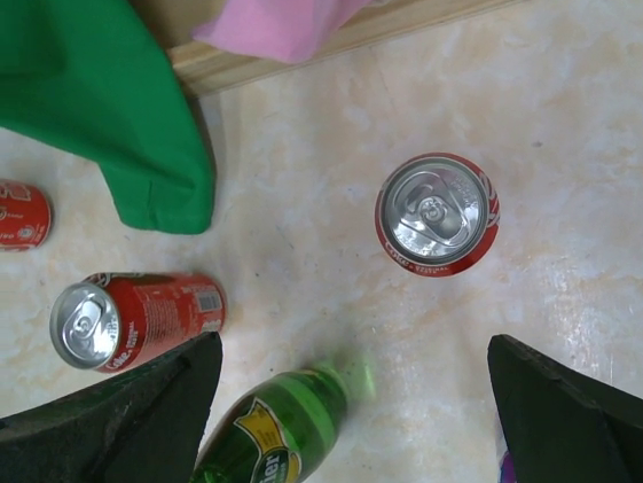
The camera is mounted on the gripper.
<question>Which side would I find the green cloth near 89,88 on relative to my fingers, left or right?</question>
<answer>left</answer>
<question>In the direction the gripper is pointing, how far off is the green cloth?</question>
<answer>about 0.227 metres</answer>
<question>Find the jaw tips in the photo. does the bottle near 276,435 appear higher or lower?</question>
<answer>lower</answer>
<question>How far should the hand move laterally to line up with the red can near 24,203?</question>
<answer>left by 0.296 metres</answer>
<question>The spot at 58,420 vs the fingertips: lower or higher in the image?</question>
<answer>lower</answer>
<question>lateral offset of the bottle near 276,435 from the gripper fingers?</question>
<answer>left by 0.046 metres</answer>
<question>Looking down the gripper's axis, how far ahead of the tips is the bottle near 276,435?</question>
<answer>about 0.013 metres</answer>
